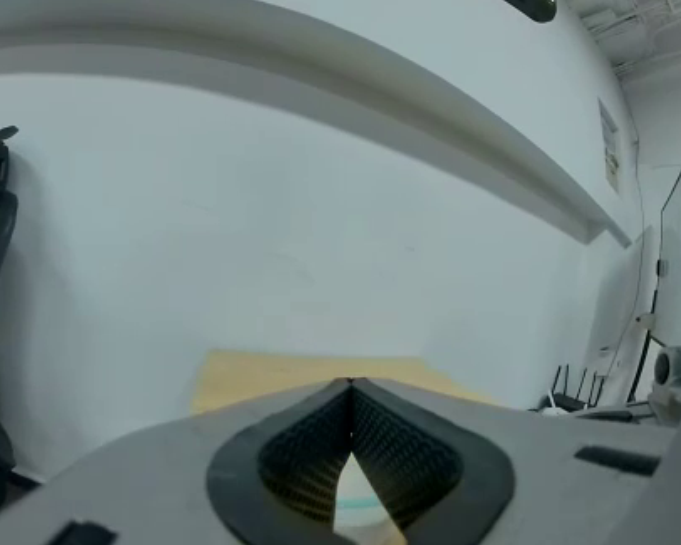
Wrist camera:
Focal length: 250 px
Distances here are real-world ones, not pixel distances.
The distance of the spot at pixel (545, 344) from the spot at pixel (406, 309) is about 98.1 centimetres.
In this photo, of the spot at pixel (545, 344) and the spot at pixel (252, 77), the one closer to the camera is the spot at pixel (252, 77).
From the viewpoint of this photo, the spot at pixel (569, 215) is 105.0 centimetres away.
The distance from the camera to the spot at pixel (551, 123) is 69.7 centimetres.
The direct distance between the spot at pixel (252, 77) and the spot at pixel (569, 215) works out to 155.3 centimetres.
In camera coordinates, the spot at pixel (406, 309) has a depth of 73.3 centimetres.
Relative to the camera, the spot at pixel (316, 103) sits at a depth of 56.7 centimetres.
